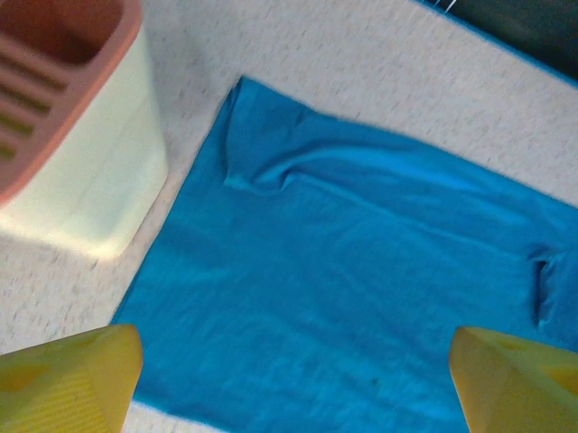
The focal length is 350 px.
Which is farther from the spot the photo was taken from, the holder at (x=73, y=135) or the cloth at (x=361, y=271)? Reply in plain English.
The cloth sits farther back.
Order point (x=182, y=280) and point (x=356, y=172) by distance to the camera: which is closest? Reply in plain English.
Point (x=182, y=280).
Tell me if point (x=402, y=210) is nearer to the camera than 300 mm. Reply YES or NO.
NO
In the actual world, the holder at (x=73, y=135) is how far from the cloth at (x=361, y=271) in mm? Reply in plain English.
The distance is about 286 mm.
Say whether point (x=135, y=238) is located less than 180 mm from the camera that shot this. Reply YES or NO.
NO
